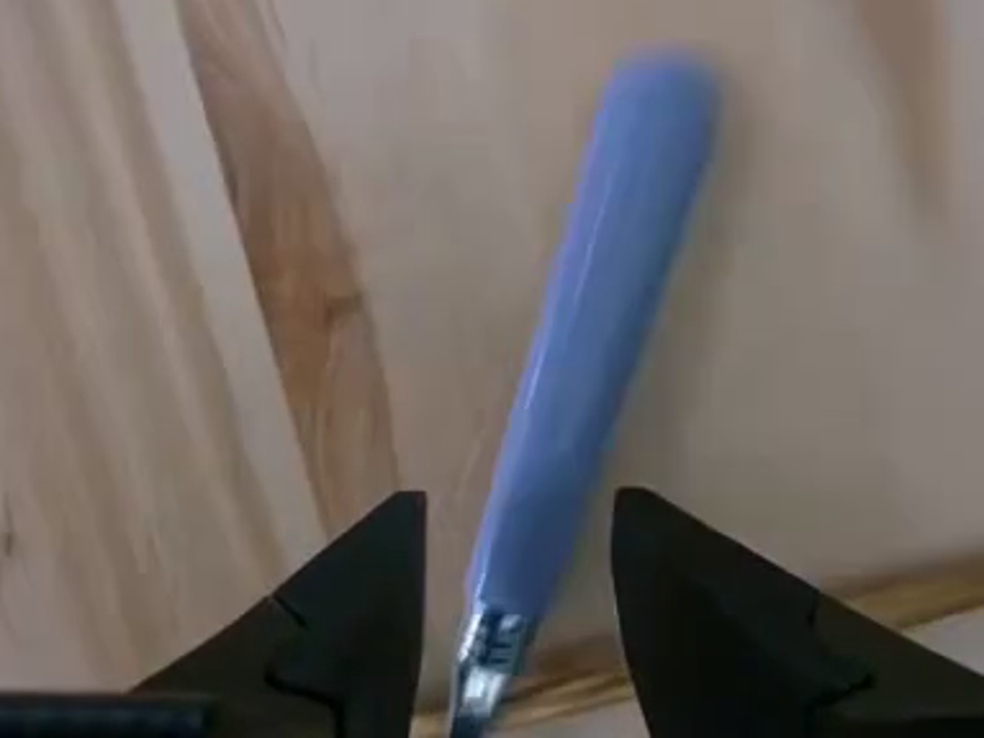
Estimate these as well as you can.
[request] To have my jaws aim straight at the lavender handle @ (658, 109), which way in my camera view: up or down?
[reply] Up
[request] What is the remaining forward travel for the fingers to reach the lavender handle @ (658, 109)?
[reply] About 1.1 in
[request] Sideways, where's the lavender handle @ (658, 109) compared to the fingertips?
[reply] 0.7 in right
